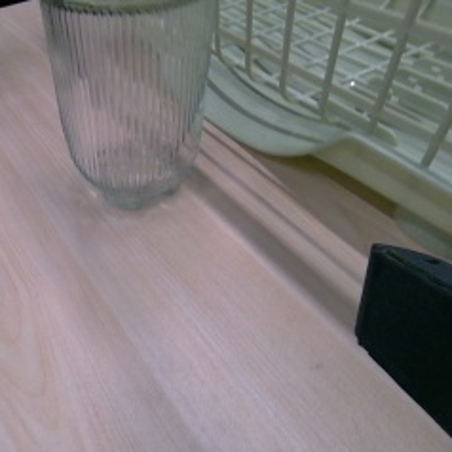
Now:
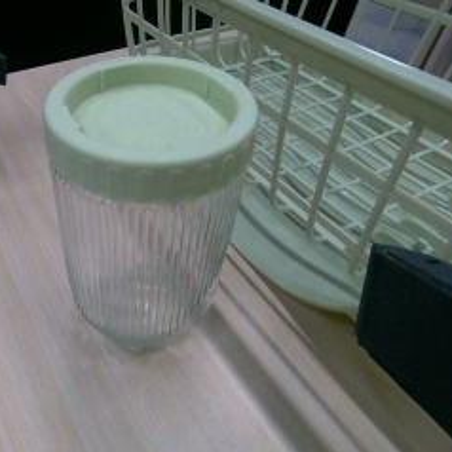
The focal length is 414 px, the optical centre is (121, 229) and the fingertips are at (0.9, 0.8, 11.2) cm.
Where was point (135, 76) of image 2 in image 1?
out of view
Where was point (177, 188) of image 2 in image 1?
out of view
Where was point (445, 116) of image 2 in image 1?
out of view
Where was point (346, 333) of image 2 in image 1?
[319, 180]
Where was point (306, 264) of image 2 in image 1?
[283, 131]
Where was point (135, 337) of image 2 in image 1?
[129, 187]
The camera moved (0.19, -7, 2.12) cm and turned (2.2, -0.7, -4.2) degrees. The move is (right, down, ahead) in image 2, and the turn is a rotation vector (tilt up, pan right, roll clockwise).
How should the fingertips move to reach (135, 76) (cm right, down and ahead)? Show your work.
Match in image 1: out of view, so can't triangulate
Depth by eye: about 17.8 cm
Right of the camera = (x - centre x) * depth / focal length = (135 - 121) * 17.8 / 414 = 0.6 cm
Down from the camera = (y - centre y) * depth / focal length = (76 - 229) * 17.8 / 414 = -6.6 cm
Offset = (right, down, depth) - fingertips = (0.6, -6.6, 17.8) - (0.9, 0.8, 11.2) = (-0.3, -7.4, 6.6) cm
If I closed now, would that point be between the fingertips? no
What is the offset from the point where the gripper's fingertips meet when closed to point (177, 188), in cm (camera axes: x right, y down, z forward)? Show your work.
Match in image 1: out of view, so can't triangulate
Depth by eye: about 13.4 cm
Right of the camera = (x - centre x) * depth / focal length = (177 - 121) * 13.4 / 414 = 1.8 cm
Down from the camera = (y - centre y) * depth / focal length = (188 - 229) * 13.4 / 414 = -1.3 cm
Offset = (right, down, depth) - fingertips = (1.8, -1.3, 13.4) - (0.9, 0.8, 11.2) = (0.9, -2.1, 2.2) cm
If I closed now, would that point be between the fingertips? no
